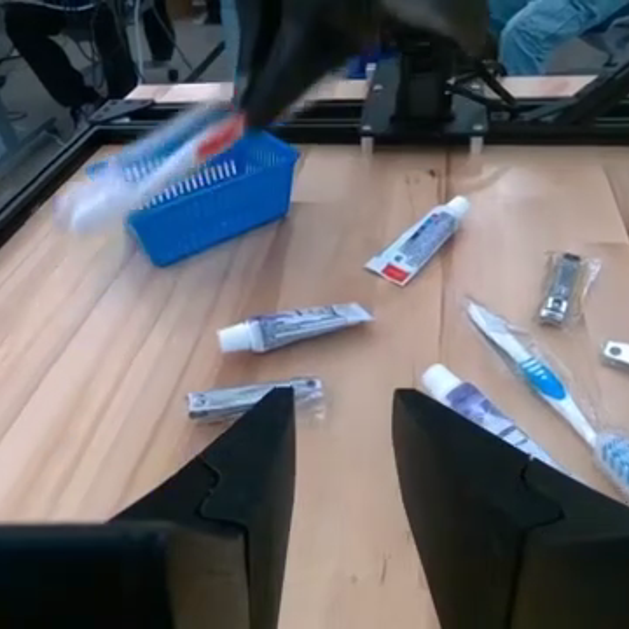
The forward offset of the blue-bristled toothbrush located at [626, 462] from the gripper's fingertips along the approach axis is 0.144 metres.
In the gripper's forward direction, the gap from the tips to the tube located at [264, 332] measures 0.244 metres.
To center on the blue-bristled toothbrush located at [626, 462], the arm must translate right.
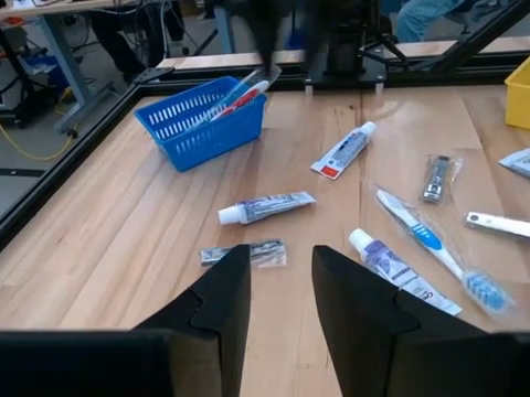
The forward offset of the tube located at [248, 211] from the gripper's fingertips along the approach axis is 0.245 metres.
In the gripper's forward direction, the gap from the tips to the blue-bristled toothbrush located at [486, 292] measures 0.136 metres.
To center on the tube located at [248, 211], the arm must translate left.
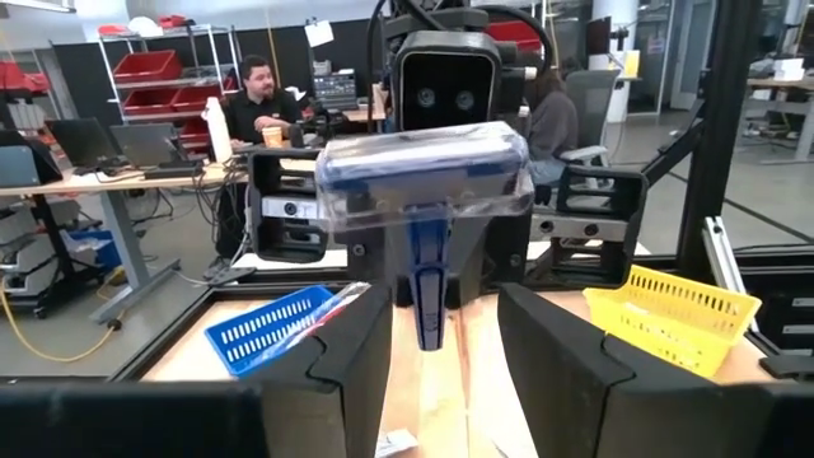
The forward offset of the yellow tray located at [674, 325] from the gripper's fingertips along the approach axis is 0.286 metres.
To center on the yellow tray, the arm must translate right.
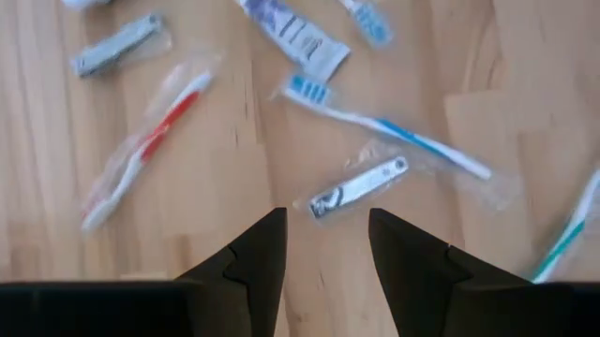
The forward offset of the blue-marked toothbrush located at [309, 93] from the gripper's fingertips along the approach axis is 0.134 metres.
